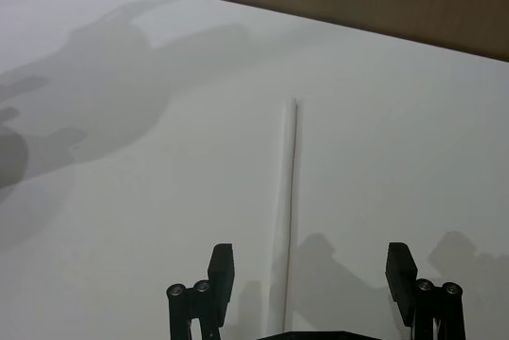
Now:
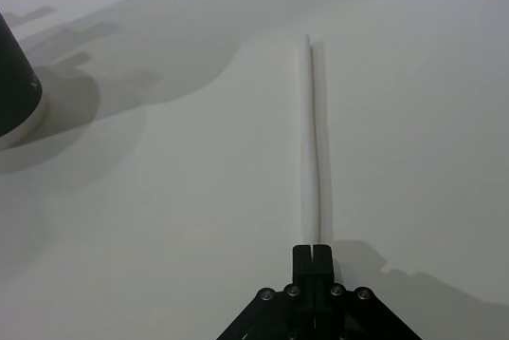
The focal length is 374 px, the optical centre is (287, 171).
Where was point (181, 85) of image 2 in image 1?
[112, 142]
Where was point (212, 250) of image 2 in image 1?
[141, 304]
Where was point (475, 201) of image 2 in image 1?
[377, 243]
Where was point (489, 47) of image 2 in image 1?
[392, 101]
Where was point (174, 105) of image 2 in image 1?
[105, 162]
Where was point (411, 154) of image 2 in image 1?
[324, 202]
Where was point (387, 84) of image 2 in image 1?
[304, 137]
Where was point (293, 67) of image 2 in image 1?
[219, 123]
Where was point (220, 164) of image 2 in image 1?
[149, 220]
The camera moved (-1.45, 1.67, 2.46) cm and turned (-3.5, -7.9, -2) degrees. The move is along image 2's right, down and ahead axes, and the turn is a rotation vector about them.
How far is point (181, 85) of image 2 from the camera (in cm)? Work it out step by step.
In image 1: (112, 142)
Lens distortion: small
With the camera's turn undone = (112, 142) rotated by (3.5, 7.9, 2) degrees = (172, 116)
Parallax in y = 116 − 85 = 31 px
Pixels from centre = 116 − 171 = -55 px
Depth = (focal length × move down − pixels from centre × move ahead) ÷ parallax = (374 × 1.67 − (-55) × 2.46) ÷ 31 = (624.58 − (-135.3)) ÷ 31 = 759.88 ÷ 31 = 24.5 cm
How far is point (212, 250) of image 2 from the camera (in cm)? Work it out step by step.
In image 1: (141, 304)
Lens distortion: small
With the camera's turn undone = (141, 304) rotated by (3.5, 7.9, 2) degrees = (196, 270)
Parallax in y = 270 − 250 = 20 px
Pixels from centre = 270 − 171 = 99 px
Depth = (focal length × move down − pixels from centre × move ahead) ÷ parallax = (374 × 1.67 − 99 × 2.46) ÷ 20 = (624.58 − 243.54) ÷ 20 = 381.04 ÷ 20 = 19.1 cm
